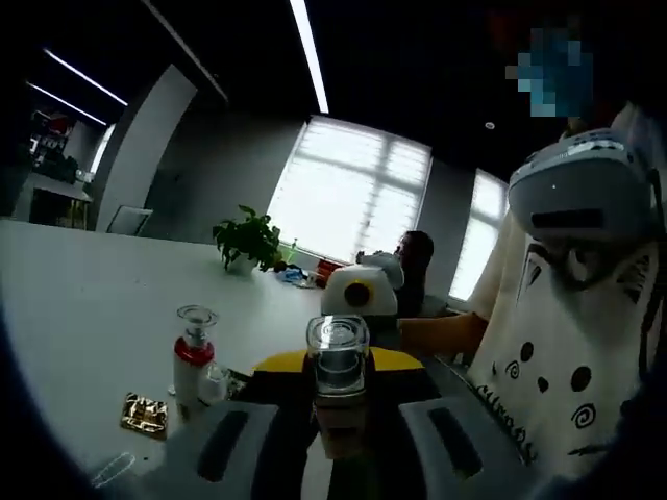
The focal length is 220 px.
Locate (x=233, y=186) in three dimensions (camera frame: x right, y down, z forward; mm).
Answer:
(-1366, -816, 2573)

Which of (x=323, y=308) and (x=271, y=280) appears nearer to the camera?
(x=323, y=308)

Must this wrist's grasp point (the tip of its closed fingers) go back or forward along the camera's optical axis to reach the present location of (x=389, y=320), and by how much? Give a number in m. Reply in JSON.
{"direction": "forward", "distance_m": 0.081}

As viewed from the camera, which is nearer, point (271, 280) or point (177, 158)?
point (271, 280)

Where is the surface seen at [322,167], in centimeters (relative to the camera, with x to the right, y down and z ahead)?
(-19.9, -103.7, 264.3)

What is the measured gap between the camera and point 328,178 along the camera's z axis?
2.634m

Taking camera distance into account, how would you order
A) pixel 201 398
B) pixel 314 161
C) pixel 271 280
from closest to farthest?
pixel 201 398, pixel 271 280, pixel 314 161

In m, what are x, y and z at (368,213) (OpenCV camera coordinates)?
(0.359, -0.434, 2.591)

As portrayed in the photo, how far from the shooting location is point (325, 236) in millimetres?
2609

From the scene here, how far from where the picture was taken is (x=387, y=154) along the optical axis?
2579mm

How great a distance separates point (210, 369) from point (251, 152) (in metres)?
3.007

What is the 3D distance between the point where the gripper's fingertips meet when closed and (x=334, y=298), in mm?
86

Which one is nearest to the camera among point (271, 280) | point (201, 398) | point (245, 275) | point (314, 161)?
point (201, 398)

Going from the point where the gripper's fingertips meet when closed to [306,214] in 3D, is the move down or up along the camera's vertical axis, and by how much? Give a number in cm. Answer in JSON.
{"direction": "up", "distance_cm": 47.7}

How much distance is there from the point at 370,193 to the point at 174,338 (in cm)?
253.2

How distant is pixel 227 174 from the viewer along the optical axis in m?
2.578

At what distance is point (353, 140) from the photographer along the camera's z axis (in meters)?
2.631

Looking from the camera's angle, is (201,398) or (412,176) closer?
(201,398)

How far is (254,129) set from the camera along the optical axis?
2.617 meters

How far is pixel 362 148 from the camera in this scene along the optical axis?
2.618 metres

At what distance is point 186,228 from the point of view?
2532 mm

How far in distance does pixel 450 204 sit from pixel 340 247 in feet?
4.858

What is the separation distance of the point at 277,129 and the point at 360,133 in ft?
3.686

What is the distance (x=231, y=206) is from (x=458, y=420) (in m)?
2.944

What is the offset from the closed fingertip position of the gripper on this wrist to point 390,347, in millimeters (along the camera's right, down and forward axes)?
(51, 41, 63)

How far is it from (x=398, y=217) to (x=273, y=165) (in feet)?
5.592

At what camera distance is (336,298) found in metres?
0.210
